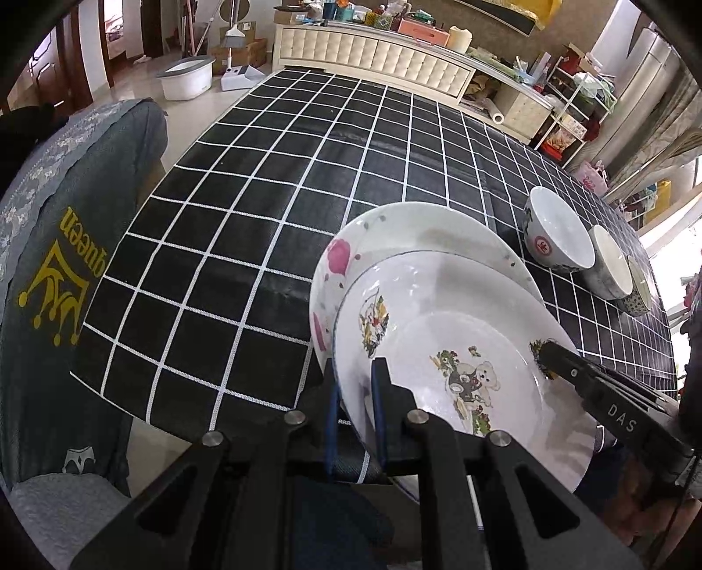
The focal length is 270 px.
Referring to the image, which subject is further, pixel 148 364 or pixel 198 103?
pixel 198 103

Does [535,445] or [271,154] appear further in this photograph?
[271,154]

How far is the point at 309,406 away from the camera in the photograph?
0.083m

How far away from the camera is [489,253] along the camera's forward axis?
0.194m

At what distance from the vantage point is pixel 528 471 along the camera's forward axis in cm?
4.9

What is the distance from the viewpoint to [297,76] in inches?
14.10

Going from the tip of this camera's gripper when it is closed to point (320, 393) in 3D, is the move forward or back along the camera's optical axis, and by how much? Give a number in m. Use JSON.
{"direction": "back", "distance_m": 0.040}

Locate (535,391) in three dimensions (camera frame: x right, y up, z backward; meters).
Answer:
(0.127, -0.069, -0.151)

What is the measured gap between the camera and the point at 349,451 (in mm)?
152

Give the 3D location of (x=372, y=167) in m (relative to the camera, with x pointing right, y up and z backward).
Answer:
(0.018, 0.139, -0.270)

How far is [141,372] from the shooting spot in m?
0.141

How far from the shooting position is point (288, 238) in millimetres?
211

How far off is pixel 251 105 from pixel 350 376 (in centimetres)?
38.4

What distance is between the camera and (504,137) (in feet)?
1.368

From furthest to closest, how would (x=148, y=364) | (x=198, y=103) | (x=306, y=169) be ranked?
(x=198, y=103) > (x=306, y=169) > (x=148, y=364)

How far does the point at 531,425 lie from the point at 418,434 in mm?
127

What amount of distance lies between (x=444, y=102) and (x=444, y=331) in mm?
1699

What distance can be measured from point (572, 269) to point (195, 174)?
0.412m

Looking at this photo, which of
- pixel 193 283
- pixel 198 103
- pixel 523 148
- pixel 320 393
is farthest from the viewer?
pixel 198 103

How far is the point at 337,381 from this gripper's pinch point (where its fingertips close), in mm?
33

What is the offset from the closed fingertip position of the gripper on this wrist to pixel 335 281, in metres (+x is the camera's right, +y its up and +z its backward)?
(-0.012, 0.042, -0.026)

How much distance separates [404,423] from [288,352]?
0.377ft

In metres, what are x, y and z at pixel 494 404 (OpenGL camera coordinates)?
(0.087, -0.069, -0.142)

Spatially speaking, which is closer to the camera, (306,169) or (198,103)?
(306,169)

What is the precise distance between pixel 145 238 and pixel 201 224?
5.9 centimetres

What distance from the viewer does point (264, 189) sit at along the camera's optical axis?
22.8 cm

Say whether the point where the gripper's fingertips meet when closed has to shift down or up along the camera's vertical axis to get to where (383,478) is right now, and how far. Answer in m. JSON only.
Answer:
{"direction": "down", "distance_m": 0.088}
